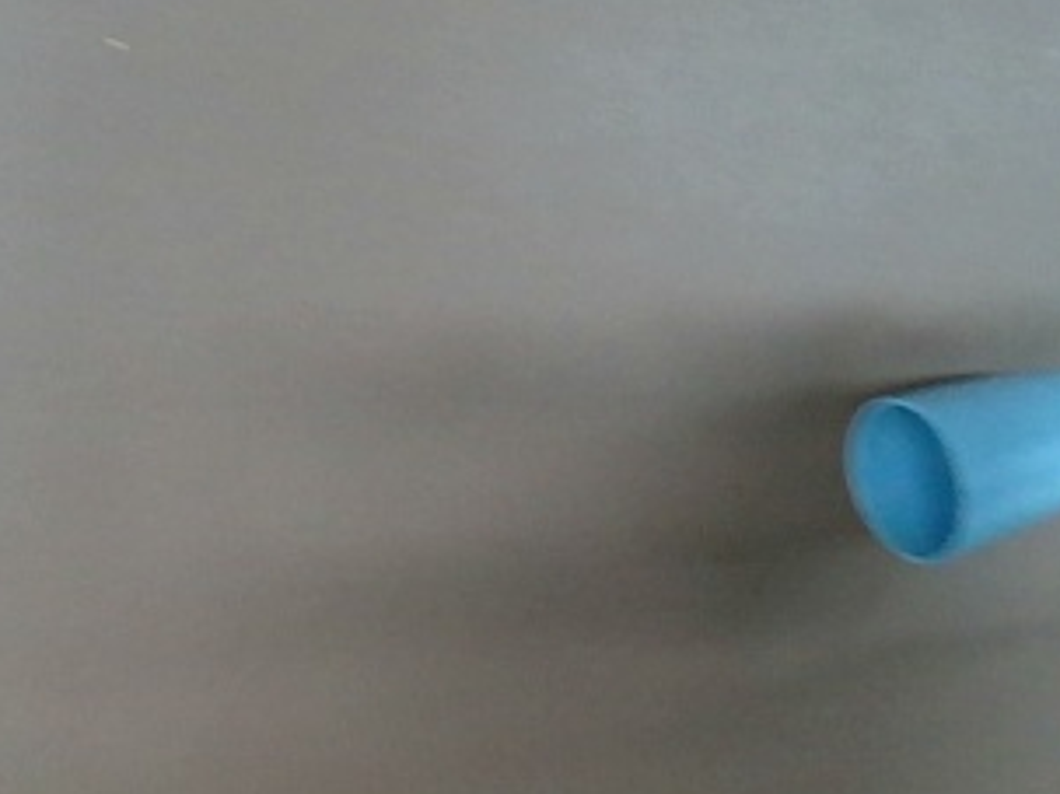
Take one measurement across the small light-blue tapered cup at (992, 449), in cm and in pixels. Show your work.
Actual size ≈ 7.0 cm
Edges: (969, 379), (1018, 528)
Size in pixels = √((1018 − 969)² + (528 − 379)²) = 157 px
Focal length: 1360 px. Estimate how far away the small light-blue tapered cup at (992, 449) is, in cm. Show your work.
Distance from the camera = focal length × actual size / size in pixels = 1360 × 7.0 / 157 = 60.6 cm
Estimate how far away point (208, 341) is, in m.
0.583
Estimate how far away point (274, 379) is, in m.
0.591
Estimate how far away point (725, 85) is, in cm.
59.9
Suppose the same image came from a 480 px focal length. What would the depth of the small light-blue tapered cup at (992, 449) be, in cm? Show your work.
Distance from the camera = focal length × actual size / size in pixels = 480 × 7.0 / 157 = 21.4 cm
